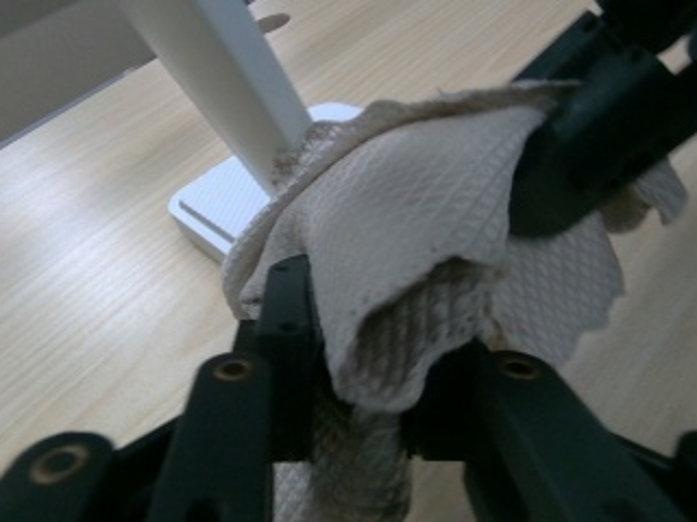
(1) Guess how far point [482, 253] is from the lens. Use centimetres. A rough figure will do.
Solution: I'd say 7 centimetres.
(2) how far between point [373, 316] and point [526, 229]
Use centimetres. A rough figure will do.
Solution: Straight line: 3 centimetres.
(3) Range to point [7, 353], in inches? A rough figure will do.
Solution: Estimated at 8 inches.
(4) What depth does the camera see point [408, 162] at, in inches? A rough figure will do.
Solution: 3 inches.
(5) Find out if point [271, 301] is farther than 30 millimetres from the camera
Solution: Yes.
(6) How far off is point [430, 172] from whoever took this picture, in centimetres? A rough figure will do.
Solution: Estimated at 7 centimetres.
